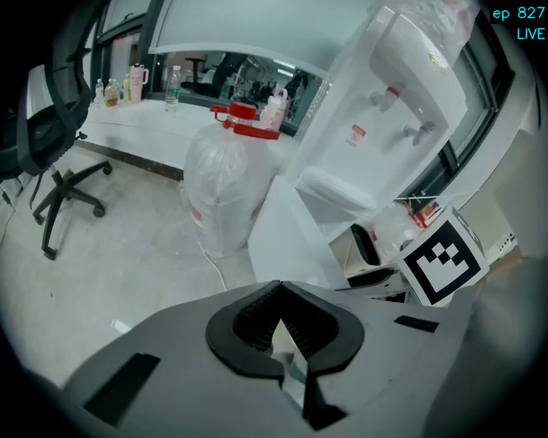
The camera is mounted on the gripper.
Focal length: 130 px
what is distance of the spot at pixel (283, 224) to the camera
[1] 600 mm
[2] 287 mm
[2] 287 mm

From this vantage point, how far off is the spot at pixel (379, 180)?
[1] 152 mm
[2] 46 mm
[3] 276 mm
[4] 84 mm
[3] 276 mm

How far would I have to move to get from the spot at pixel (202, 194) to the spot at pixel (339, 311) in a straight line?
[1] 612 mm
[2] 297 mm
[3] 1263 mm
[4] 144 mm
[2] 297 mm

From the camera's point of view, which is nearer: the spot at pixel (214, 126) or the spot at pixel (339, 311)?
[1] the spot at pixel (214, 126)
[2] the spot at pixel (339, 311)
[2] the spot at pixel (339, 311)

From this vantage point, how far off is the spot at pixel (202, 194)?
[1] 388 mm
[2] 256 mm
[2] 256 mm

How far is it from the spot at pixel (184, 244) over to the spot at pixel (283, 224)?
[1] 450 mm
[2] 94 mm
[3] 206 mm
[1] 450 mm

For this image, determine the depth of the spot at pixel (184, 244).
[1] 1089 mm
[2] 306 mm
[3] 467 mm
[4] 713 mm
[3] 467 mm

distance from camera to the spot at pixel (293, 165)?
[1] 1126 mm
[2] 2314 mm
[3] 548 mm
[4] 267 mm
[4] 267 mm

